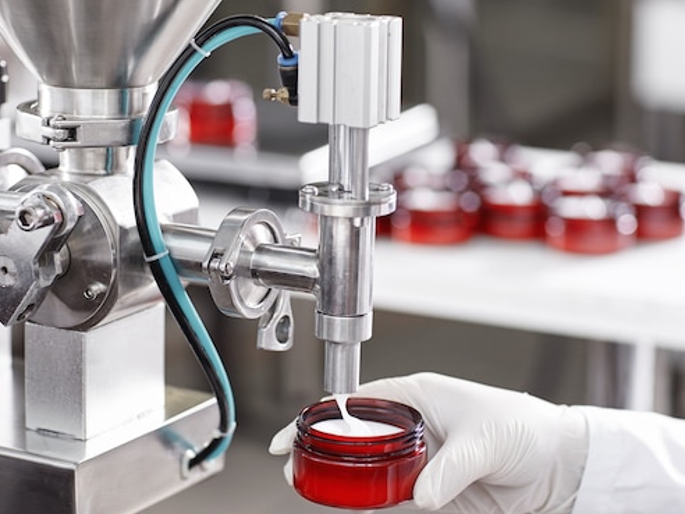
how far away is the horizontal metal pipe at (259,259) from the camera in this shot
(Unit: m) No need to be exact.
I'd say 1.09 m.
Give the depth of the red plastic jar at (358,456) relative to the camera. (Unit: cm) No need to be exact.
I'd say 107 cm.
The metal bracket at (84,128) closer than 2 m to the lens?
yes
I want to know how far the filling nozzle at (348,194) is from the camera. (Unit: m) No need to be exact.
1.05 m.
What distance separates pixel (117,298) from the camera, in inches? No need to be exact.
Maybe 44 in.
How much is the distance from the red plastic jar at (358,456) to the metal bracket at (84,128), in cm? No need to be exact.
About 24 cm apart.
